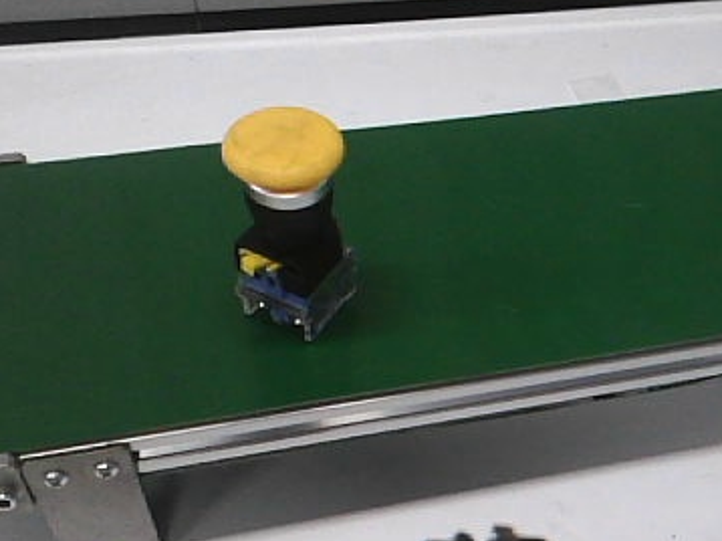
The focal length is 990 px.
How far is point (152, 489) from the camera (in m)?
0.396
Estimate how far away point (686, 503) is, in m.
0.408
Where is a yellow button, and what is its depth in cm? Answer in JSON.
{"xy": [285, 148], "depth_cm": 31.1}
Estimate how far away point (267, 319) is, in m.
0.364
